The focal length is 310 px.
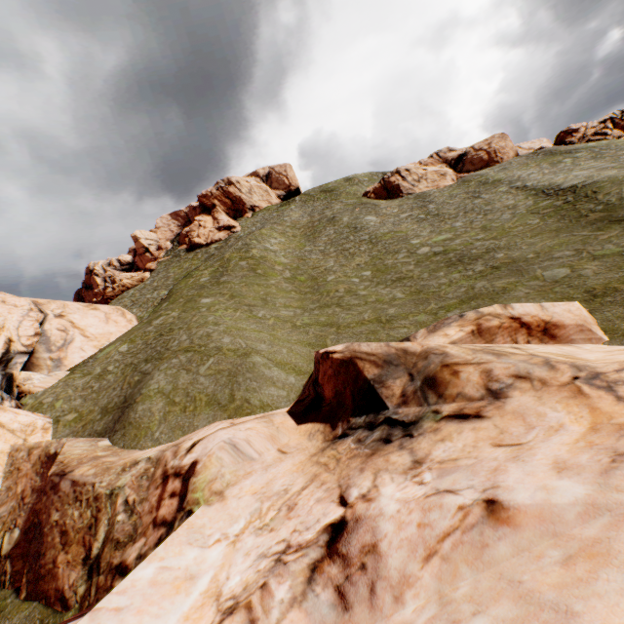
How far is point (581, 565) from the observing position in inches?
107

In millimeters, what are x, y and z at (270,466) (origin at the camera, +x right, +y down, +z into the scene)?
(-1209, 4508, 9102)

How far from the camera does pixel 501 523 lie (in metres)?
3.92

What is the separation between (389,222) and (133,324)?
32.9 meters

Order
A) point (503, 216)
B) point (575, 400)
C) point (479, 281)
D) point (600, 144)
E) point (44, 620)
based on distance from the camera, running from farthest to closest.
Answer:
point (600, 144)
point (503, 216)
point (479, 281)
point (44, 620)
point (575, 400)

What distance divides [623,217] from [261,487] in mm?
24464

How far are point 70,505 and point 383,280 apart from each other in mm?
23303

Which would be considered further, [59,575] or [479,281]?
[479,281]

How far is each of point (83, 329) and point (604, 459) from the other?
32.1 meters

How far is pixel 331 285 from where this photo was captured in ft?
94.4

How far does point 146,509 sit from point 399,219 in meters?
41.4

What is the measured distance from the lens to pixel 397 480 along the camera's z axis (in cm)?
634

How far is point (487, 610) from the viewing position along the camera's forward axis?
2969 mm

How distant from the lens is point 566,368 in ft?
23.2

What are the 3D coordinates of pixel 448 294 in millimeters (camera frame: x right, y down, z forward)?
(8850, -1102, 20156)

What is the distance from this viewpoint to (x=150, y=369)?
17.9 metres

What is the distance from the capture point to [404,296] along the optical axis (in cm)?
2239

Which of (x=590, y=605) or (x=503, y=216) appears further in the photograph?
(x=503, y=216)

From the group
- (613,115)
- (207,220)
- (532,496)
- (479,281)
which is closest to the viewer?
(532,496)

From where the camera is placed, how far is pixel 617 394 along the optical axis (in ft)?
19.1

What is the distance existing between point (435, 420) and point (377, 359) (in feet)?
10.8

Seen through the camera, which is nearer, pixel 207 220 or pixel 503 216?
pixel 503 216

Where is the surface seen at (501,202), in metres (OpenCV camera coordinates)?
(19.34, -11.18, 31.81)
